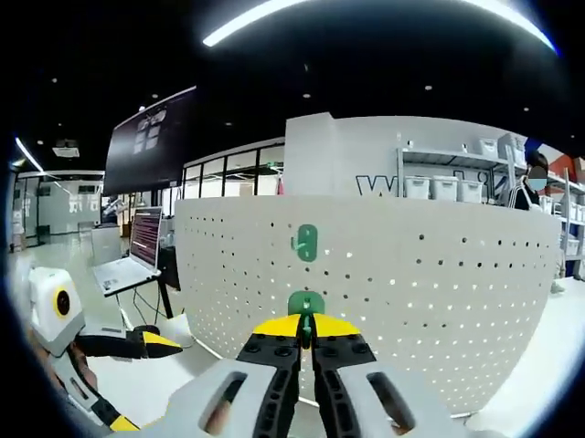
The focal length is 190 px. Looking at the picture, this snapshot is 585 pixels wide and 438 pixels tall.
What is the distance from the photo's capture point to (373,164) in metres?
2.463

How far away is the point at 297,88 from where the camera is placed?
220.3 cm

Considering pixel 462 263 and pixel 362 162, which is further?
pixel 362 162

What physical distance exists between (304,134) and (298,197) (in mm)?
2829

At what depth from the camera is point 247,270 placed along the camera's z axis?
278 millimetres

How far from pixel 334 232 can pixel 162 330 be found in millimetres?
574

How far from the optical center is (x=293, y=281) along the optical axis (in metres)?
0.242

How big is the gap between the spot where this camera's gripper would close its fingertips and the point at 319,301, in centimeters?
0.4

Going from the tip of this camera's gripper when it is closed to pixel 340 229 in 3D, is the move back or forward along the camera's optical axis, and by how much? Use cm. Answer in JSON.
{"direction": "forward", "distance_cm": 8.4}

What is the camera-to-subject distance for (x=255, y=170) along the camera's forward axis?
150.88 inches

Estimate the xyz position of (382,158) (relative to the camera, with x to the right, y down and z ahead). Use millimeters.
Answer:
(1081, -913, 2404)

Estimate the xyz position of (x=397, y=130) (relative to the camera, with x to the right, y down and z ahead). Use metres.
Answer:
(1.315, -1.337, 2.273)

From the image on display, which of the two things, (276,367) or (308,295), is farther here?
(308,295)

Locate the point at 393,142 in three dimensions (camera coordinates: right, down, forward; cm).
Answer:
(124.2, -113.6, 231.4)

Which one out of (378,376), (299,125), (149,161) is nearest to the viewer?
(378,376)

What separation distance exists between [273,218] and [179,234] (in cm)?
27.1

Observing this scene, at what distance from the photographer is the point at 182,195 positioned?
486.5 cm

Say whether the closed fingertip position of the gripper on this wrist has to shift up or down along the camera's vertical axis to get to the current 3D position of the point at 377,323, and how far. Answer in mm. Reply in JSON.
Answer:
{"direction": "down", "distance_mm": 63}

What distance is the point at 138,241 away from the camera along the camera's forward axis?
0.618 meters

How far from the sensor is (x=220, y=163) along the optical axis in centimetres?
421.4

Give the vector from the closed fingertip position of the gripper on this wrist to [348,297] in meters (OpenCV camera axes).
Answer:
(0.041, 0.031, 0.084)

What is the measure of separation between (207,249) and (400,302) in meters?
0.319

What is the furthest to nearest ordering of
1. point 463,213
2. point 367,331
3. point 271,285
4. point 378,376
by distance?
point 271,285, point 367,331, point 463,213, point 378,376

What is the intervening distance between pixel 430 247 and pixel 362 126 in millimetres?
2831

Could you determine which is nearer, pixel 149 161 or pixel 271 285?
pixel 271 285

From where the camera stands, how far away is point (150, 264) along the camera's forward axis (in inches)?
21.78

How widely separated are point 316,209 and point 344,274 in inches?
3.19
